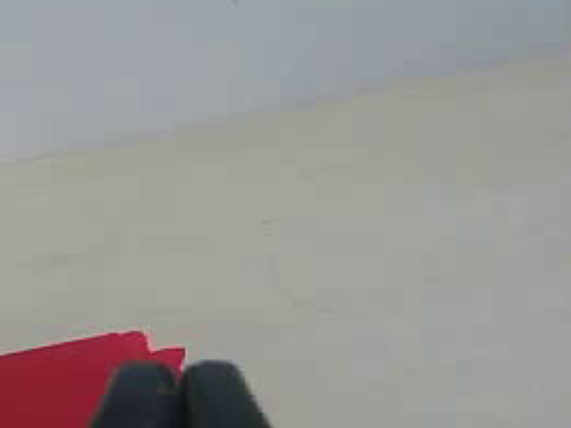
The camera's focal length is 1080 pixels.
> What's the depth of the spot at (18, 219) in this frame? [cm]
61.9 cm.
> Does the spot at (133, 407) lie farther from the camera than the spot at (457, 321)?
No
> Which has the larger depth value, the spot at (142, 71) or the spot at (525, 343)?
It's the spot at (142, 71).
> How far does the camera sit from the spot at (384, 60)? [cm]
Around 70.7 cm.
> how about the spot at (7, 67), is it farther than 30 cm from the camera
Yes
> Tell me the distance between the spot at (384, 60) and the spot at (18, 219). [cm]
approx 25.6 cm
